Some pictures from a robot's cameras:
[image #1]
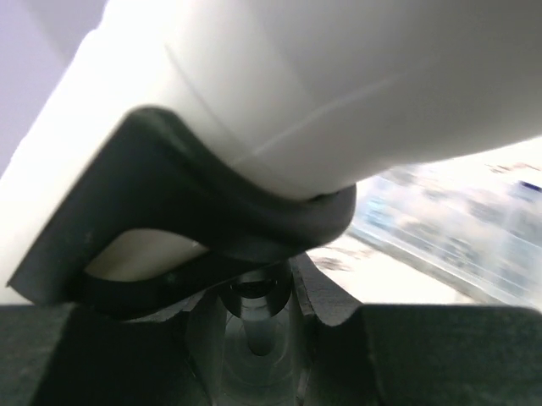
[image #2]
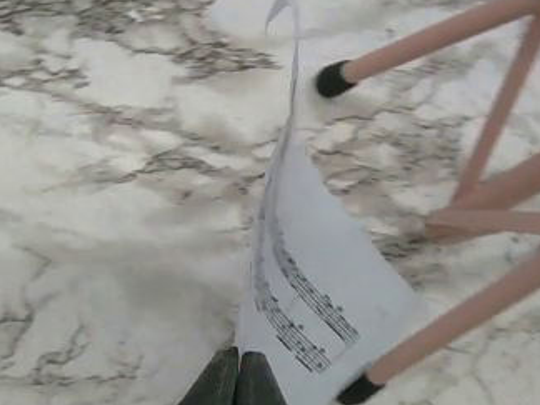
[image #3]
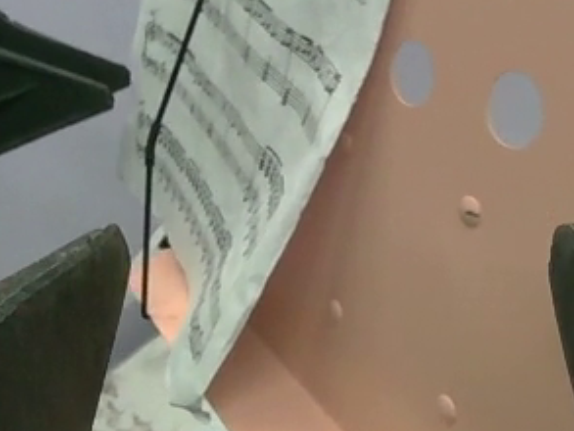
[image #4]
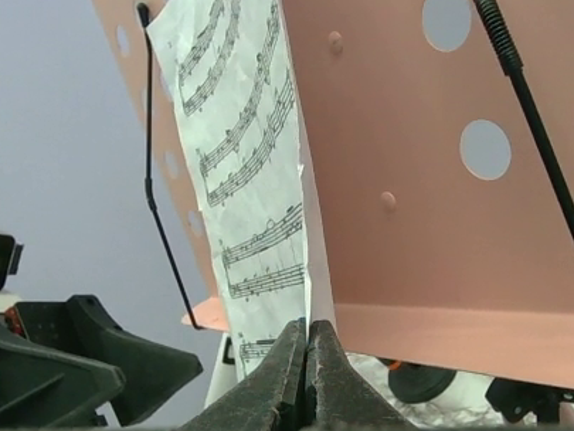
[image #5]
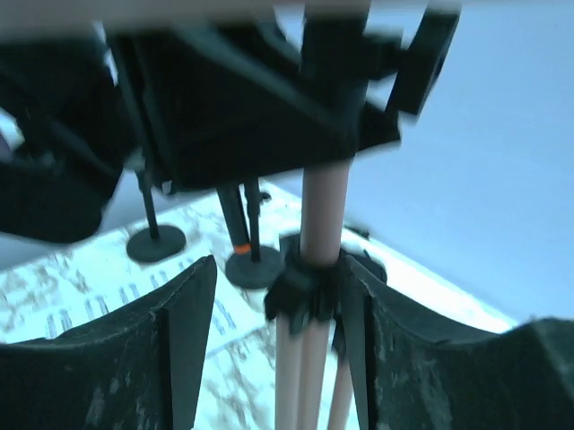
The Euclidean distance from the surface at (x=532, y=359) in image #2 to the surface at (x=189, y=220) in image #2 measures 24.5 centimetres.
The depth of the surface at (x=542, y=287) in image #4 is 17.1 centimetres.
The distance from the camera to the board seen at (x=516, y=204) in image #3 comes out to 19.6 centimetres.
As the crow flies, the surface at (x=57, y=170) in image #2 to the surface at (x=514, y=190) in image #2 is 22.8 centimetres.
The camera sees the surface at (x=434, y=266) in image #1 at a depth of 32.9 centimetres.
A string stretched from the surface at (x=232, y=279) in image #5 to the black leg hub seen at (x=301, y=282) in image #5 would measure 48.7 centimetres.
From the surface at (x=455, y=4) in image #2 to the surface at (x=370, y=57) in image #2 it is 17.4 centimetres.
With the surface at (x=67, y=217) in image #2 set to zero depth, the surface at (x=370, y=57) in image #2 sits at 6.2 centimetres.
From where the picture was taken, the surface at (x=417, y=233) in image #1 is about 34.4 centimetres away.
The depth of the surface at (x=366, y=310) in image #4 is 25.0 centimetres.
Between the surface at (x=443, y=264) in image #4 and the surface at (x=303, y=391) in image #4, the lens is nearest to the surface at (x=303, y=391) in image #4.
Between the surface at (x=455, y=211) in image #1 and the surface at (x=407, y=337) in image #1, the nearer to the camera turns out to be the surface at (x=407, y=337) in image #1.
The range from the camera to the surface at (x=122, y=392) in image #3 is 97.3 centimetres.
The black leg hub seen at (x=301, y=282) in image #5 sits 13.9 centimetres from the camera.
